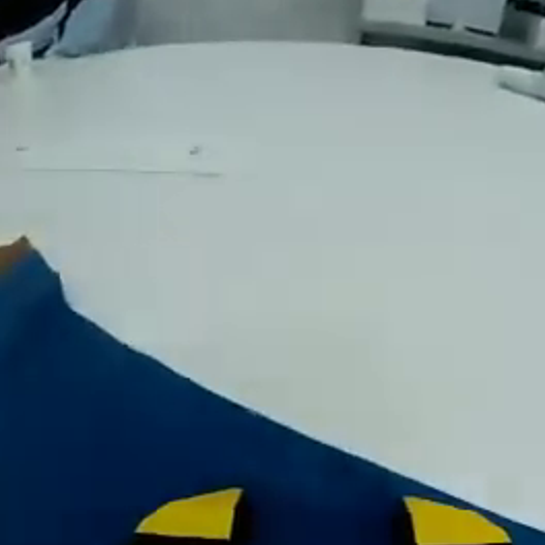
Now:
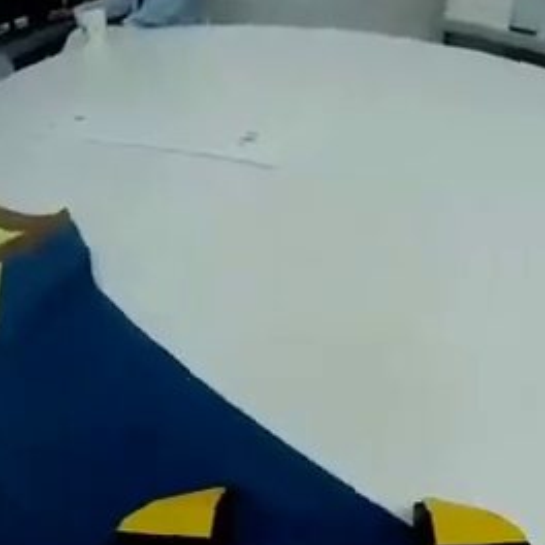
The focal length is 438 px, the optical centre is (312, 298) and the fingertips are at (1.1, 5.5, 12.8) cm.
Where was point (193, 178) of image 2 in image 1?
[147, 195]
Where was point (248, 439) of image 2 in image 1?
[255, 436]
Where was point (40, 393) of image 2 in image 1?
[31, 420]
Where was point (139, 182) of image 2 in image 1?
[94, 204]
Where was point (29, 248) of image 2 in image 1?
out of view
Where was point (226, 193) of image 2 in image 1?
[182, 205]
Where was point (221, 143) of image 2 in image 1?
[169, 159]
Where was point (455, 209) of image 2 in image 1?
[405, 197]
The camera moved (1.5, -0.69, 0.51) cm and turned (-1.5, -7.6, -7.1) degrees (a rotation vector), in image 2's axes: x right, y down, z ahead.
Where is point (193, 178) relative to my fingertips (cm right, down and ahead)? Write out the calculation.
In image 1: (147, 195)
Lens distortion: too large to triangulate
Depth by eye ≈ 26.8 cm
Right of the camera ≈ -7.7 cm
Down from the camera ≈ -7.8 cm
Offset = (right, down, depth) - fingertips = (-7.7, -7.8, 26.8) - (1.1, 5.5, 12.8) = (-8.8, -13.3, 14.0) cm
Between the fingers? no
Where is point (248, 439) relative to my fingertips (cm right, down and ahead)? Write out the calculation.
In image 1: (255, 436)
Lens distortion: small
Corrected for the turn = (255, 436) rotated by (1.5, 7.6, 7.1) degrees = (298, 418)
Parallax in x = 298 - 248 = 50 px
Pixels from centre = 298 - 312 = -14 px
Depth = (focal length · move right - pixels from centre · move ahead) / parallax = (438 · 1.5 - (-14) · 0.51) / 50 = (657 - (-7.14)) / 50 = 664.14 / 50 = 13.3 cm
Right of the camera ≈ -2.0 cm
Down from the camera ≈ 4.5 cm
Offset = (right, down, depth) - fingertips = (-2.0, 4.5, 13.3) - (1.1, 5.5, 12.8) = (-3.1, -1.0, 0.5) cm
Between the fingers? maybe
